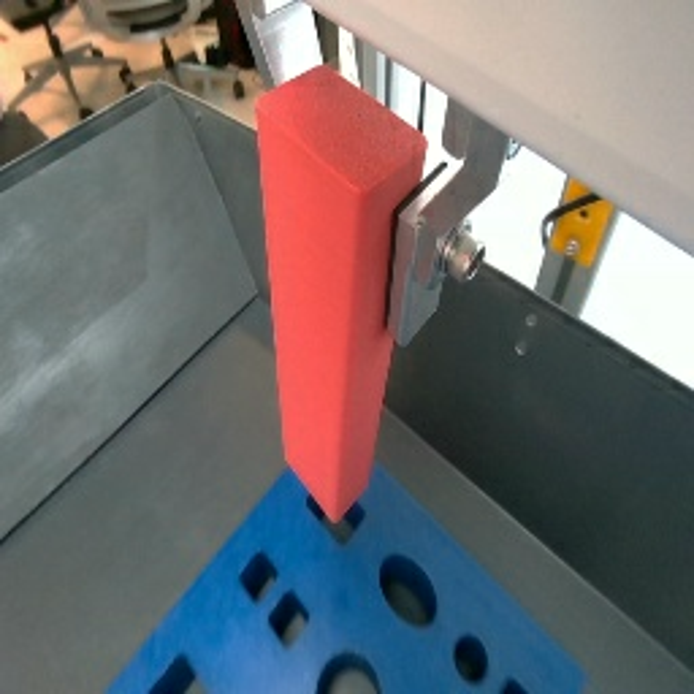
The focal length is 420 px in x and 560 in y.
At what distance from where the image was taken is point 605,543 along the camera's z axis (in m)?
0.324

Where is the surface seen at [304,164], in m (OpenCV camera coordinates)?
(-0.009, -0.036, 0.110)

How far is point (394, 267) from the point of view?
0.399 ft

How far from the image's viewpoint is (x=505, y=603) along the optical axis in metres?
0.292

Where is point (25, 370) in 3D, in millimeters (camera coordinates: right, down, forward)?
(-302, 17, 403)

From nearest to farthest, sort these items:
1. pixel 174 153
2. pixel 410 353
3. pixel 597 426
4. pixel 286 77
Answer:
pixel 286 77
pixel 597 426
pixel 410 353
pixel 174 153

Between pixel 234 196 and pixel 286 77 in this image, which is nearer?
pixel 286 77

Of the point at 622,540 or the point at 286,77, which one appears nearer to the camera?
the point at 286,77

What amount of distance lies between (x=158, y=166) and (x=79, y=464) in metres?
0.257

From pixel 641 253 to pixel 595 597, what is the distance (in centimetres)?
21.6

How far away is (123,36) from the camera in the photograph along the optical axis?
5.925ft

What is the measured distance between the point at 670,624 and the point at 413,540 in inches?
7.61

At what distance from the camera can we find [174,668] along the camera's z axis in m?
0.291

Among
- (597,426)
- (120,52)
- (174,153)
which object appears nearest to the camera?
(597,426)

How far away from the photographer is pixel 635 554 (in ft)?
1.020

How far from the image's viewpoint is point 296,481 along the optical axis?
34.7cm

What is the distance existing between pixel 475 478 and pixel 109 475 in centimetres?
35.4

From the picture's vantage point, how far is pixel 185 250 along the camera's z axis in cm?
48.9

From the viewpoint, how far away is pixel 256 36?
123 millimetres

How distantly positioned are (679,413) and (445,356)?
0.535 feet

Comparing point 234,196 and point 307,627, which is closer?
point 307,627

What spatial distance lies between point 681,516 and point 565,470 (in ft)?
0.237

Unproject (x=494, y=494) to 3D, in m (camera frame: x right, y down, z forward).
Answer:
(0.140, 0.100, 0.379)
